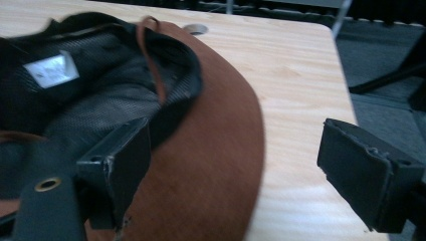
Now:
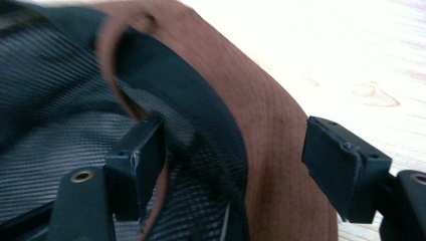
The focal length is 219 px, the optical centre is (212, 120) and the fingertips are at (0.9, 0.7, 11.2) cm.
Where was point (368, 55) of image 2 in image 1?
[281, 55]
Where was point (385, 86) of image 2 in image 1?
[291, 68]
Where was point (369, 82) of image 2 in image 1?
[282, 67]
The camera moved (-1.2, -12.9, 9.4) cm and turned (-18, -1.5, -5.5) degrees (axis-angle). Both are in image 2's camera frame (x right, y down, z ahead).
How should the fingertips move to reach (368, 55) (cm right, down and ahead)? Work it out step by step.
Match in image 1: (281, 55)
Lens distortion: small
With the camera's turn undone = (281, 55) rotated by (18, 1.5, 5.5) degrees = (310, -23)
Parallax in y = -23 - 55 = -78 px
Pixels from centre = -23 - 120 = -143 px
Depth = (focal length × move down - pixels from centre × move ahead) / parallax = (219 × (-12.9) - (-143) × 9.4) / (-78) = (-2825.1 - (-1344.2)) / (-78) = -1480.9 / (-78) = 19.0 cm
Right of the camera = (x - centre x) × depth / focal length = (368 - 212) × 19.0 / 219 = 13.5 cm
Down from the camera = (y - centre y) × depth / focal length = (55 - 120) × 19.0 / 219 = -5.6 cm
Offset = (right, down, depth) - fingertips = (13.5, -5.6, 19.0) - (0.9, 0.7, 11.2) = (12.6, -6.3, 7.8) cm
Would closing now pinch that exact spot? no
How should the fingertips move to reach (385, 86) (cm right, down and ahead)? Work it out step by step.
Match in image 1: (291, 68)
Lens distortion: small
With the camera's turn undone = (291, 68) rotated by (18, 1.5, 5.5) degrees = (318, -5)
Parallax in y = -5 - 86 = -91 px
Pixels from centre = -5 - 120 = -125 px
Depth = (focal length × move down - pixels from centre × move ahead) / parallax = (219 × (-12.9) - (-125) × 9.4) / (-91) = (-2825.1 - (-1175)) / (-91) = -1650.1 / (-91) = 18.1 cm
Right of the camera = (x - centre x) × depth / focal length = (385 - 212) × 18.1 / 219 = 14.3 cm
Down from the camera = (y - centre y) × depth / focal length = (86 - 120) × 18.1 / 219 = -2.8 cm
Offset = (right, down, depth) - fingertips = (14.3, -2.8, 18.1) - (0.9, 0.7, 11.2) = (13.4, -3.5, 6.9) cm
Would closing now pinch that exact spot? no
